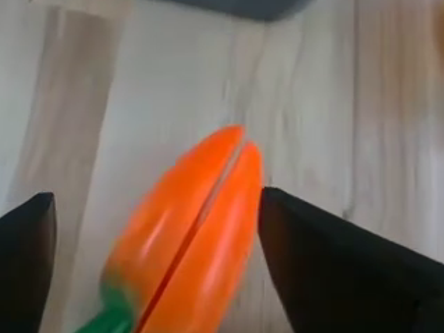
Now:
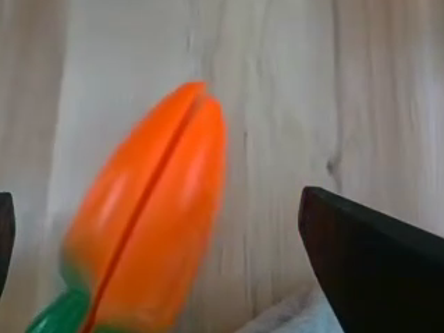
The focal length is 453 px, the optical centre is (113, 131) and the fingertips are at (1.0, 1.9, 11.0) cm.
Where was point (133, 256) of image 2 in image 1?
[179, 282]
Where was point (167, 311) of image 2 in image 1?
out of view
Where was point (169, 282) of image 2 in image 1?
[208, 310]
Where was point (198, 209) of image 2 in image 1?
[237, 245]
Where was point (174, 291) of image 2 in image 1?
[213, 320]
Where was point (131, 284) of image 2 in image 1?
[175, 309]
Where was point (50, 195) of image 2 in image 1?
[85, 219]
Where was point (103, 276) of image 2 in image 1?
[151, 299]
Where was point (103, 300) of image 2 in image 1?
[148, 322]
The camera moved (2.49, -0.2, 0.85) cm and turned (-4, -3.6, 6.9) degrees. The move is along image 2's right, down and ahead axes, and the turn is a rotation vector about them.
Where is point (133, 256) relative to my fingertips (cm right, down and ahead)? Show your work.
In image 1: (179, 282)
Lens distortion: small
Corrected for the turn = (179, 282) rotated by (4, 3.6, -6.9) degrees = (222, 239)
Disparity in x = 222 - 133 = 89 px
Pixels from centre = 222 - 113 = 109 px
Depth = (focal length * move right - pixels from centre * move ahead) / disparity = (453 * 2.49 - 109 * 0.85) / 89 = (1127.97 - 92.65) / 89 = 1035.32 / 89 = 11.6 cm
Right of the camera = (x - centre x) * depth / focal length = (133 - 113) * 11.6 / 453 = 0.5 cm
Down from the camera = (y - centre y) * depth / focal length = (256 - 131) * 11.6 / 453 = 3.2 cm
From the fingertips = (right, down, depth) - fingertips = (0.5, 3.2, 11.6) - (1.0, 1.9, 11.0) = (-0.5, 1.3, 0.6) cm
Would the fingertips close on that exact spot? maybe
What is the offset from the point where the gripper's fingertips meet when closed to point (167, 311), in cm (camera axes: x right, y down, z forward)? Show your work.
In image 1: out of view, so can't triangulate
Depth ~ 11.7 cm
Right of the camera = (x - centre x) * depth / focal length = (167 - 113) * 11.7 / 453 = 1.4 cm
Down from the camera = (y - centre y) * depth / focal length = (311 - 131) * 11.7 / 453 = 4.6 cm
From the fingertips = (right, down, depth) - fingertips = (1.4, 4.6, 11.7) - (1.0, 1.9, 11.0) = (0.4, 2.7, 0.7) cm
Would the fingertips close on that exact spot? no
